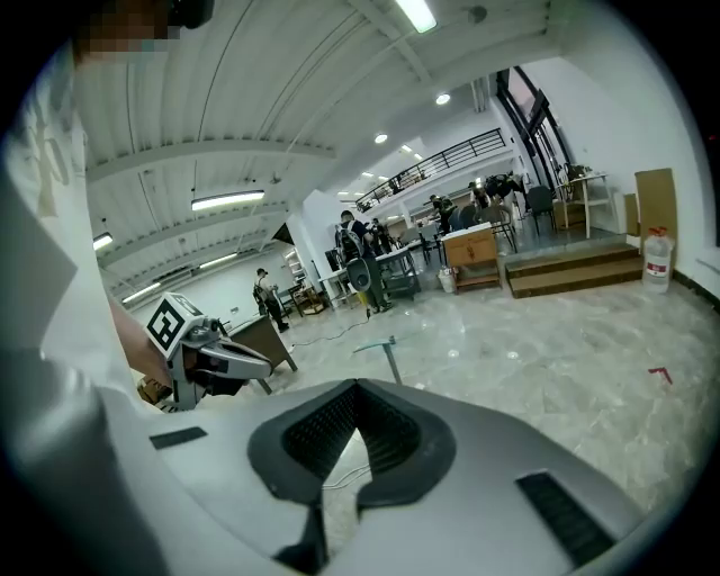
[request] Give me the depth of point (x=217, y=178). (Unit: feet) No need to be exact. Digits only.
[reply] 6
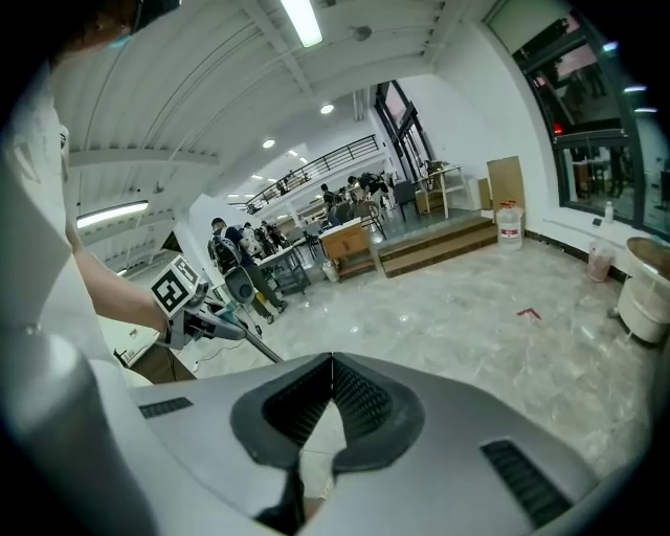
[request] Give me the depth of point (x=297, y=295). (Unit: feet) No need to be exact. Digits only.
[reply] 8
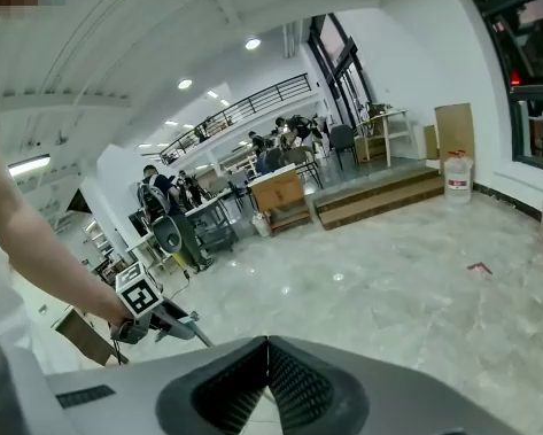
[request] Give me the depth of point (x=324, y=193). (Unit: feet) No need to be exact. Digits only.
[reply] 8
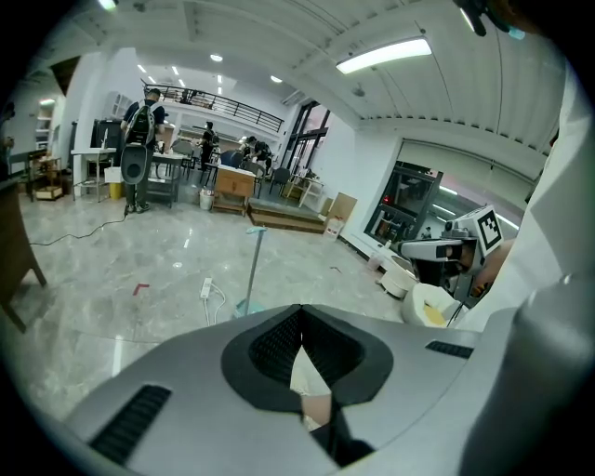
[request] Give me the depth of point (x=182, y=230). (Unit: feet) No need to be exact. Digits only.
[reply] 4
